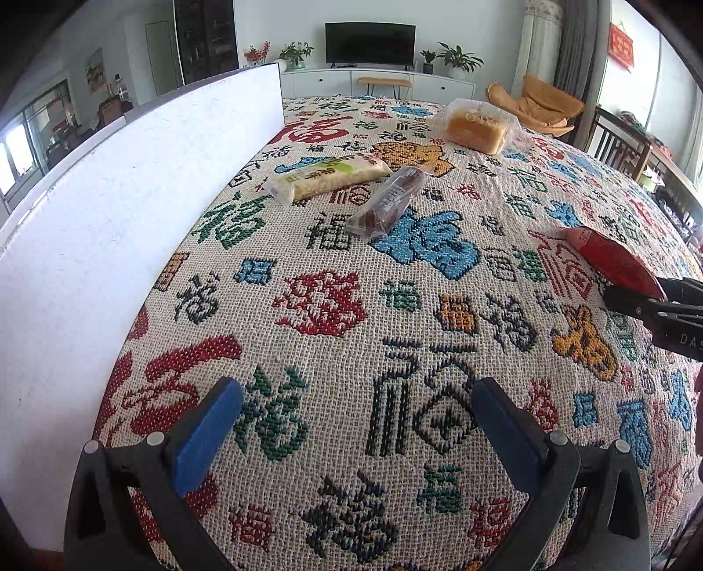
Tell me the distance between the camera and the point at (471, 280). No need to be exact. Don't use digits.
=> One hundred forty-six millimetres.
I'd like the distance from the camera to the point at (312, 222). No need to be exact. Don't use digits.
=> One hundred seventy-six millimetres.
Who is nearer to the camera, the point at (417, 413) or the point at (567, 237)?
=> The point at (417, 413).
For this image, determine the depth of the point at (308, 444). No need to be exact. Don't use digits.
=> Ninety-seven millimetres.
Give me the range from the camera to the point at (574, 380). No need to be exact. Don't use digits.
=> One hundred five millimetres.
